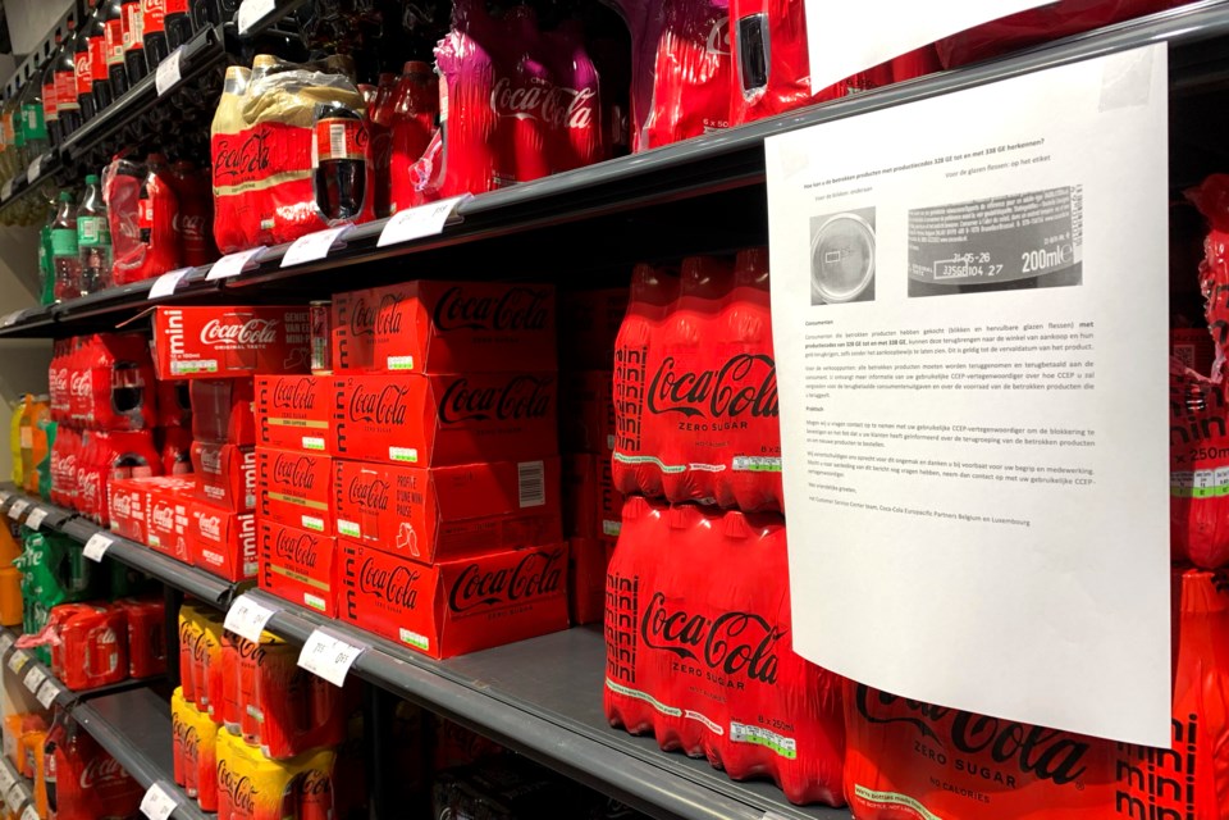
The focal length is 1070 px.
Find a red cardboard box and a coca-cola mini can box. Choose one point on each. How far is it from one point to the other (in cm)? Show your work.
Red cardboard box: pixel (447, 506), depth ~ 95.5 cm
Coca-cola mini can box: pixel (456, 598), depth ~ 95.9 cm
Difference across the image ~ 8.3 cm
Depth difference = 95.9 - 95.5 = 0.4 cm
Straight-line distance = sqrt(difference across the image**2 + depth difference**2) = sqrt(8.3**2 + 0.4**2) = 8.3 cm
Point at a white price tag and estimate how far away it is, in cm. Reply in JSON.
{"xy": [420, 221], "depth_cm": 87.9}
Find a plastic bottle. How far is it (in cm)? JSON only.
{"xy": [94, 238], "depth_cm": 169.4}
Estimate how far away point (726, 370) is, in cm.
72.7
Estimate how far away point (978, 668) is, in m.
0.585
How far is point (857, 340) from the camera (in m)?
0.614
